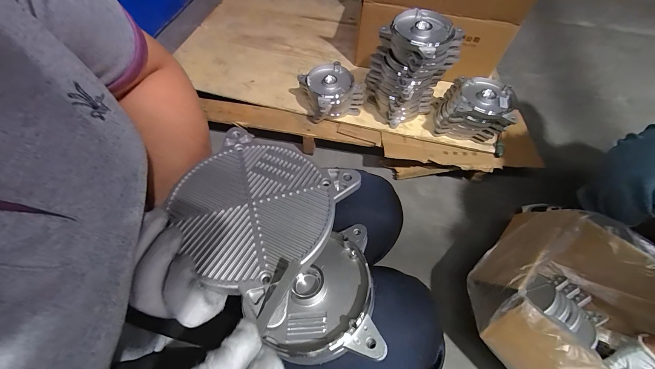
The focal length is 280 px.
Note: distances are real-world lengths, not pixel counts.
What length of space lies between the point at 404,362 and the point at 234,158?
27.3 cm

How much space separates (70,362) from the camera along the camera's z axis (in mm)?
142

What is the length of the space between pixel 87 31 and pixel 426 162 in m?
0.719

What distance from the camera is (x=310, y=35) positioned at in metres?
1.036

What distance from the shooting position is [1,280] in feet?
0.422

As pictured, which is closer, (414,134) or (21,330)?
(21,330)

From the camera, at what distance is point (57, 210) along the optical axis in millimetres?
149

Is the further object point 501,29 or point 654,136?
point 501,29

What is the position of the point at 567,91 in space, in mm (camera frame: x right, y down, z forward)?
(924, -357, 1074)

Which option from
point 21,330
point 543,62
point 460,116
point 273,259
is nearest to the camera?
point 21,330

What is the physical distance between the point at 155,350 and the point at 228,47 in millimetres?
991

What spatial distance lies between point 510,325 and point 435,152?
44.6 centimetres

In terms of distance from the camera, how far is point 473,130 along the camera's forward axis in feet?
2.423

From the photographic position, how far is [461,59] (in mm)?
831

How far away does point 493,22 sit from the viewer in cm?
74.2

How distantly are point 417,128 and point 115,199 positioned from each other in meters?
0.764

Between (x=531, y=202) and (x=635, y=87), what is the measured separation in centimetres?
81.5

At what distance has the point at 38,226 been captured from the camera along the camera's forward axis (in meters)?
0.140

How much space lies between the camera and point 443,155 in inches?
30.42

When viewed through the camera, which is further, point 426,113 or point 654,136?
point 426,113

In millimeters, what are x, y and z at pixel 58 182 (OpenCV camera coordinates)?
(-148, -1, 152)

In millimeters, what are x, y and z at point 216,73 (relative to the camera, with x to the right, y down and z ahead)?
(-359, -357, 900)

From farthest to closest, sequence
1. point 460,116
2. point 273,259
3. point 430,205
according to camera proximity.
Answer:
point 430,205
point 460,116
point 273,259
